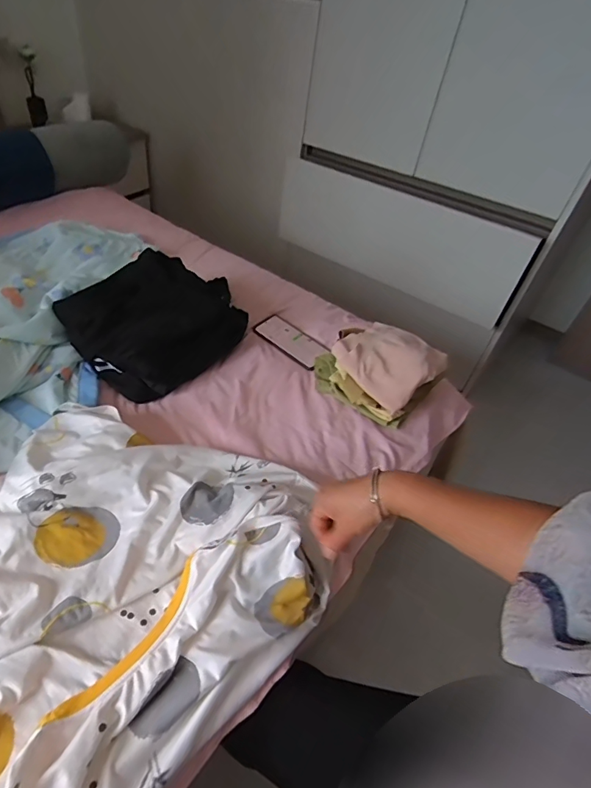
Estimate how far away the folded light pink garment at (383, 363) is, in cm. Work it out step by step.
Opposite edges: (340, 332), (412, 399)
Physical size across the line of sight ≈ 17.6 cm
Apparent size = sqrt((412 - 340)^2 + (399 - 332)^2) = 98 px
Focal length ≈ 450 px
Distance from the camera = focal length * physical size / apparent size = 450 * 17.6 / 98 = 80.8 cm
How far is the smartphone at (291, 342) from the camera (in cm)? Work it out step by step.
Opposite edges: (260, 321), (317, 359)
Physical size across the line of sight ≈ 14.2 cm
Apparent size = sqrt((317 - 260)^2 + (359 - 321)^2) = 69 px
Distance from the camera = focal length * physical size / apparent size = 450 * 14.2 / 69 = 92.6 cm
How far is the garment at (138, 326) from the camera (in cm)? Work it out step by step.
Opposite edges: (85, 362), (226, 280)
Physical size across the line of sight ≈ 31.7 cm
Apparent size = sqrt((226 - 85)^2 + (362 - 280)^2) = 163 px
Distance from the camera = focal length * physical size / apparent size = 450 * 31.7 / 163 = 87.5 cm
